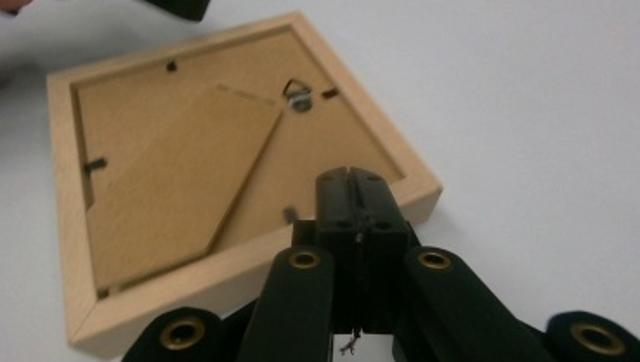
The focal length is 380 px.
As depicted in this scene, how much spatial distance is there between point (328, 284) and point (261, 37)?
15.0 cm

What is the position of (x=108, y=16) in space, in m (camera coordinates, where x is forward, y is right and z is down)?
(0.239, -0.137, -0.107)

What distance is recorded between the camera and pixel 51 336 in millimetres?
125

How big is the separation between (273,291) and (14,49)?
0.828 feet

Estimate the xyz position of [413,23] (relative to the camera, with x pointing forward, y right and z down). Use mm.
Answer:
(238, 58, -99)

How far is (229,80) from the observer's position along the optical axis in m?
0.17

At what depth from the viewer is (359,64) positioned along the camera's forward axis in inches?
8.38

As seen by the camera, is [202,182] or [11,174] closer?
[202,182]

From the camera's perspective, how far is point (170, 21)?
0.774 ft

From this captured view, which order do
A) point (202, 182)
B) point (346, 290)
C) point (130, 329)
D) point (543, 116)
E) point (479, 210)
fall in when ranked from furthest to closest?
point (543, 116), point (479, 210), point (202, 182), point (130, 329), point (346, 290)

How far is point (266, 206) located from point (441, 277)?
75 millimetres

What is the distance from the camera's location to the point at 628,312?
5.29 inches

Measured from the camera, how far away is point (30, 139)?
0.18m

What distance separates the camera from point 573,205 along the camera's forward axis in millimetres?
160

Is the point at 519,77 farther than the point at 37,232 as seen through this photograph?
Yes

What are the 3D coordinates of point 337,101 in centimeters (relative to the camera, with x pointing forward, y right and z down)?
(15.8, 0.7, -3.3)

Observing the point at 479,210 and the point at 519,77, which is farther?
the point at 519,77

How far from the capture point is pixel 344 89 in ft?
0.52

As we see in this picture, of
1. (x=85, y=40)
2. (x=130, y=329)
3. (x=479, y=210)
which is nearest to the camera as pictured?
(x=130, y=329)

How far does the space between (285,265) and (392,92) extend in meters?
0.15

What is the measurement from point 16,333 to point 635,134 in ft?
0.90

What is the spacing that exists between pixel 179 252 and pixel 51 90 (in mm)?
102

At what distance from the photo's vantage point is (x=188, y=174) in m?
0.13
